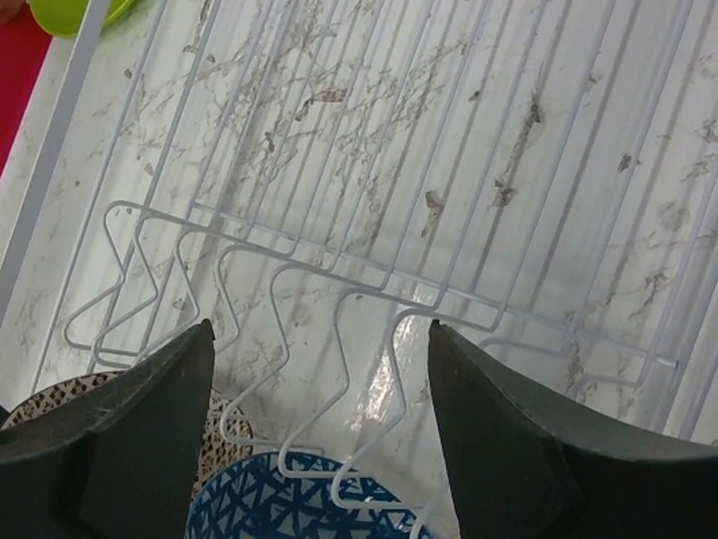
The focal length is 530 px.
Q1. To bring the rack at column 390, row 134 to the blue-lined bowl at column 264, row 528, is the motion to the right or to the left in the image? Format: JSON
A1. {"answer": "left"}

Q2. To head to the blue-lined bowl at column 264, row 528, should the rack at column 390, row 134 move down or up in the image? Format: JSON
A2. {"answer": "down"}

